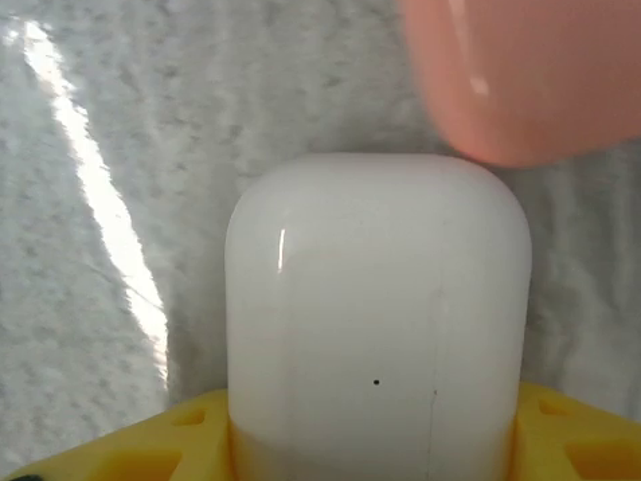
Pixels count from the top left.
I'm trying to tell which is farther from the camera, the glossy salmon-pink case at <551, 15> or pixel <101, 14>.
Pixel <101, 14>.

I'm trying to tell which is farther from the camera, pixel <460, 293> or pixel <147, 187>.
Pixel <147, 187>.

How far is pixel <415, 293> from where the picture was taken in cm? Roughly is fine.
7 centimeters.

Can you tell if pixel <367, 55> is more than 20 centimeters away from the camera?
No.

